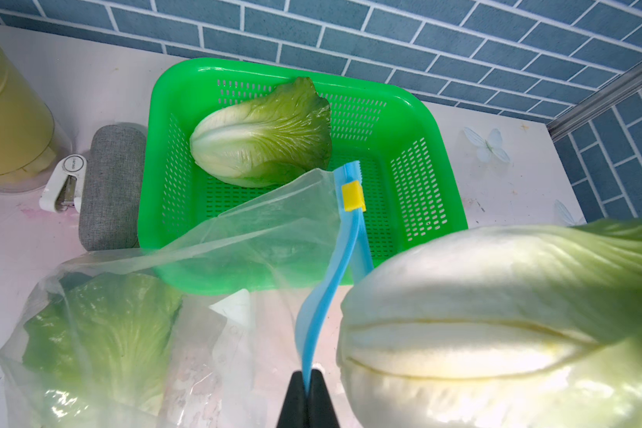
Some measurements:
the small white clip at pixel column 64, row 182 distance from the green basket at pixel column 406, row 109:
0.44 m.
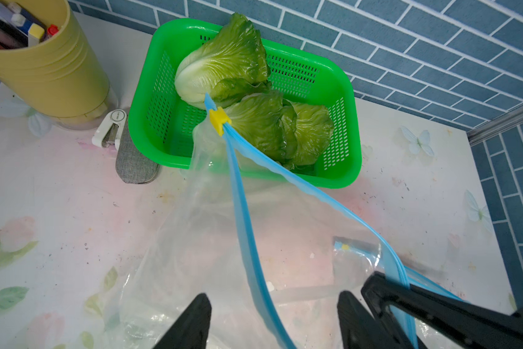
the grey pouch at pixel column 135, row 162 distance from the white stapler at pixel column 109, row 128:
0.08 m.
